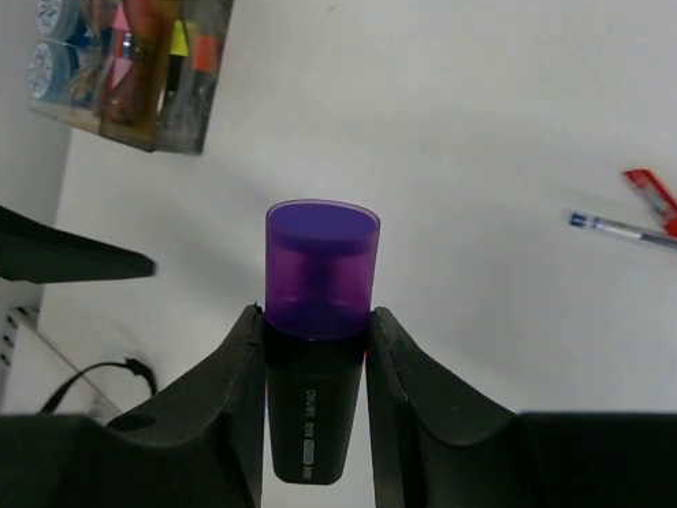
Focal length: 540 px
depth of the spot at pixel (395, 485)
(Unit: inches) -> ~3.1 in.
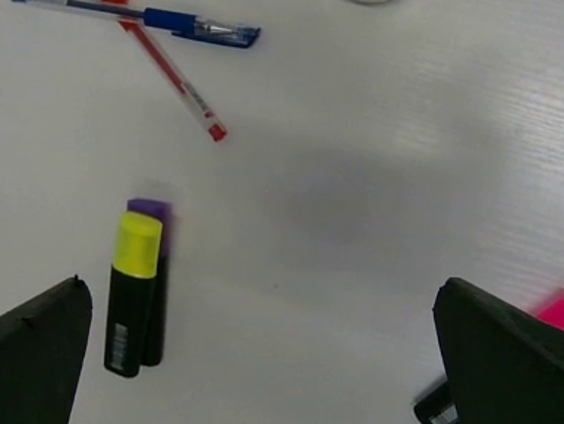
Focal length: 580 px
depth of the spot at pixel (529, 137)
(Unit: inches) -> ~11.2 in.
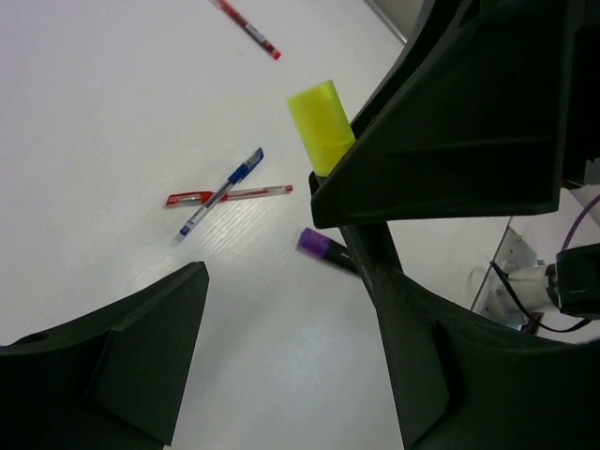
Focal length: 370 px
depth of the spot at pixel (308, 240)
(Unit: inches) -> ~17.3 in.
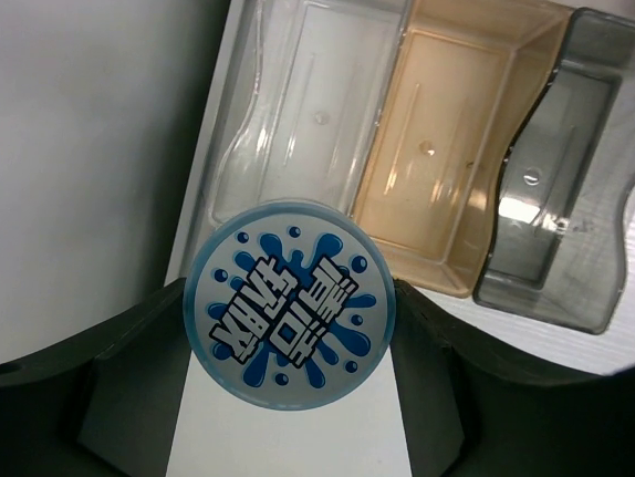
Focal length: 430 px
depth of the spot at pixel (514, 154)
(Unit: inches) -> ~11.5 in.
